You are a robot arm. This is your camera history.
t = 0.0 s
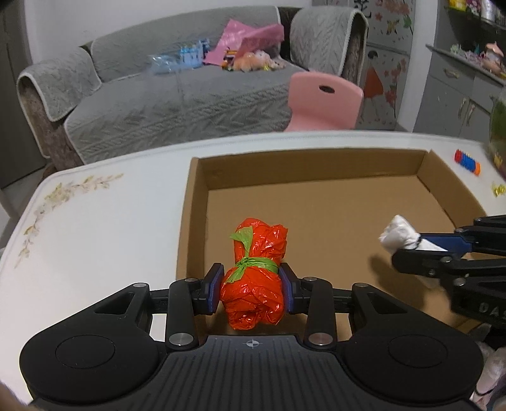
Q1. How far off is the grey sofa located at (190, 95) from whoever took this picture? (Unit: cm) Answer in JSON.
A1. {"result_cm": 80.6}

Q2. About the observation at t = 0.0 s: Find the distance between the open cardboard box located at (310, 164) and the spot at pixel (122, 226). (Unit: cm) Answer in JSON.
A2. {"result_cm": 22.2}

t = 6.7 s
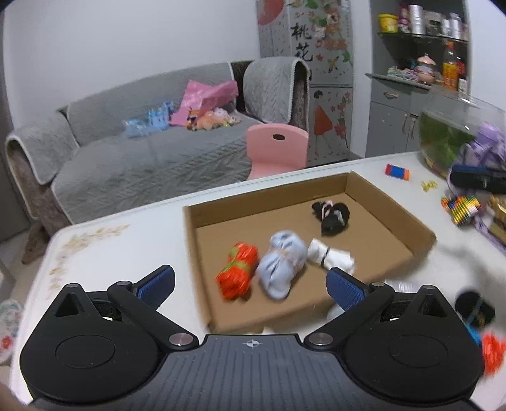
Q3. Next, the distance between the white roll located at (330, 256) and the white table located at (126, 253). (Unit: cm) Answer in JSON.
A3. {"result_cm": 31.6}

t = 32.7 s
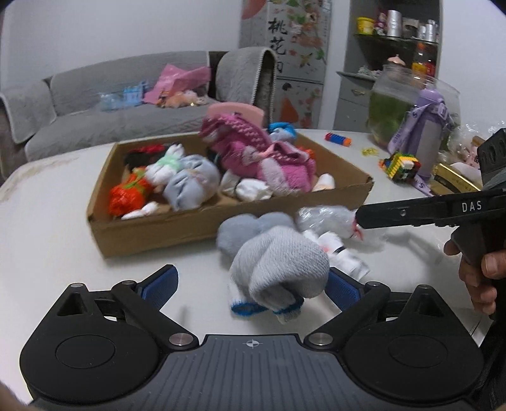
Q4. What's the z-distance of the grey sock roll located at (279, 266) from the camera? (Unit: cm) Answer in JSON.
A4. {"result_cm": 11.9}

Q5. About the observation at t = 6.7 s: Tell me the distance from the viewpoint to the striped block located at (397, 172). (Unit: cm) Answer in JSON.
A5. {"result_cm": 49.9}

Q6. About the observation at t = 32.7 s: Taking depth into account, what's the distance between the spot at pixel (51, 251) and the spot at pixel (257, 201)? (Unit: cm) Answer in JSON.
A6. {"result_cm": 23.9}

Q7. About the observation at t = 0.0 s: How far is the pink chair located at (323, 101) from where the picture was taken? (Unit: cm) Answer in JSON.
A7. {"result_cm": 70.4}

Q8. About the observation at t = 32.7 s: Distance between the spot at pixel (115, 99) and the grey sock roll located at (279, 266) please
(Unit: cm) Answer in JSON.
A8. {"result_cm": 146.7}

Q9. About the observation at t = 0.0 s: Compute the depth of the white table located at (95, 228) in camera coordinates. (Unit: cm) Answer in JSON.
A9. {"result_cm": 23.8}

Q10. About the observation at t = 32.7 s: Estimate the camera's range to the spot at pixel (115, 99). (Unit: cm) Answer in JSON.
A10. {"result_cm": 110.3}

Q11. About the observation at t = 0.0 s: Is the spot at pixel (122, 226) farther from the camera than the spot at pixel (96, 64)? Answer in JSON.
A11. {"result": false}

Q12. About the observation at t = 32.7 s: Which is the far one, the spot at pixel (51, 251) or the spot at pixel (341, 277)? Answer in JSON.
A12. {"result": "spot at pixel (51, 251)"}

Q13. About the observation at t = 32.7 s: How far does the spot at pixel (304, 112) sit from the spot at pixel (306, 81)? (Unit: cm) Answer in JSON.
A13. {"result_cm": 21.9}

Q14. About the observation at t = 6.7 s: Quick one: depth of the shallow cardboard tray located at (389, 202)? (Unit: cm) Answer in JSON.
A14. {"result_cm": 34.8}

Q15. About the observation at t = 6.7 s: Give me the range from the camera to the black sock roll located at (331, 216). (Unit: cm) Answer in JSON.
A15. {"result_cm": 34.6}

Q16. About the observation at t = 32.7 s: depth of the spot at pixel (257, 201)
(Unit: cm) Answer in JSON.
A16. {"result_cm": 21.9}

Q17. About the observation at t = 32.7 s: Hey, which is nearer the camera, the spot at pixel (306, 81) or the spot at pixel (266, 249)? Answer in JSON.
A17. {"result": "spot at pixel (266, 249)"}

